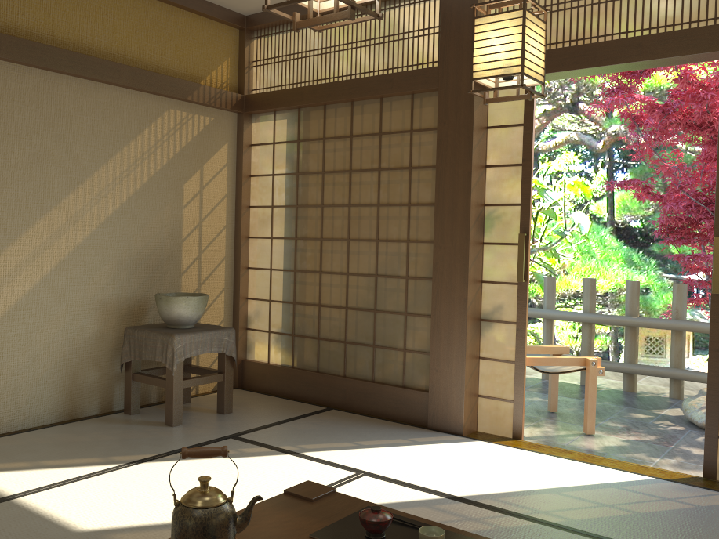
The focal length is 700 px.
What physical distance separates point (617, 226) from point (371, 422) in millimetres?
6440

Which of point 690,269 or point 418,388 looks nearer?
point 418,388

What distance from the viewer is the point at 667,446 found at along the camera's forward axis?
15.5 feet

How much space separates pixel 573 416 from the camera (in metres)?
5.48

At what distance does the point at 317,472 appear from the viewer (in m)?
3.63

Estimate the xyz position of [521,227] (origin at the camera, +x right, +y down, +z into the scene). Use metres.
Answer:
(1.02, -0.26, 4.38)

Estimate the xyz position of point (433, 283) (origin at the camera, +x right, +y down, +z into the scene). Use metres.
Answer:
(0.48, 0.09, 4.54)

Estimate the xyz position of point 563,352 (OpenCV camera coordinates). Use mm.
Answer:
(1602, 650, 5505)

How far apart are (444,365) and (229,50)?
3.01 m

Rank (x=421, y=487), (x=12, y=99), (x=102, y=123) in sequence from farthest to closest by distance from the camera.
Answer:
(x=102, y=123) → (x=12, y=99) → (x=421, y=487)

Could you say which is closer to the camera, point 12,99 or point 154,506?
point 154,506

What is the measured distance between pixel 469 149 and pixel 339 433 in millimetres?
1963

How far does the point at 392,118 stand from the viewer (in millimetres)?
4820

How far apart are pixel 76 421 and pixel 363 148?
8.75 ft

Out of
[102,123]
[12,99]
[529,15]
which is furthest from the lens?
[102,123]

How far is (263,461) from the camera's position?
12.4 feet

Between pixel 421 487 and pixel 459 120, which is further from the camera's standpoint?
pixel 459 120

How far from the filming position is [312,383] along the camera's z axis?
5.22m

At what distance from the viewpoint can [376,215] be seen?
16.1 feet

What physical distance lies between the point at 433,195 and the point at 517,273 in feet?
2.48

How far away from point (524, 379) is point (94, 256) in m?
2.92

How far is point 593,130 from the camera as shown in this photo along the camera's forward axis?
9.87 meters

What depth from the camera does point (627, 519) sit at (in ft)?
10.3
